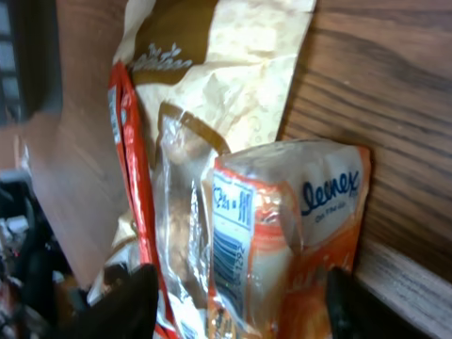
If you read the image row by row starting at the top edge, which of the tan PanTree pouch or the packet near column 290, row 185 comes up first? Answer in JSON.
=> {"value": "the tan PanTree pouch"}
In the horizontal range covered by the tan PanTree pouch and the packet near column 290, row 185, is the packet near column 290, row 185 at the left or right end? Answer in JSON.
=> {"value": "right"}
Were the tan PanTree pouch and the packet near column 290, row 185 swapped, would the camera then see the tan PanTree pouch to the right or left of the packet near column 290, row 185? Answer in JSON.
=> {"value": "right"}
Would `dist(the tan PanTree pouch) > dist(the packet near column 290, row 185)` evaluate to true, with dist measured from the camera? Answer in JSON.
=> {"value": "yes"}
In OpenGL-style texture coordinates with v = 0 at the bottom of the image, which has the smaller v, the tan PanTree pouch or the packet near column 290, row 185? Answer in JSON.
=> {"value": "the packet"}
If the camera's near clipping plane were pushed steadily outward, which of the tan PanTree pouch or the packet near column 290, row 185 would get clipped first? Answer in JSON.
=> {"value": "the packet"}
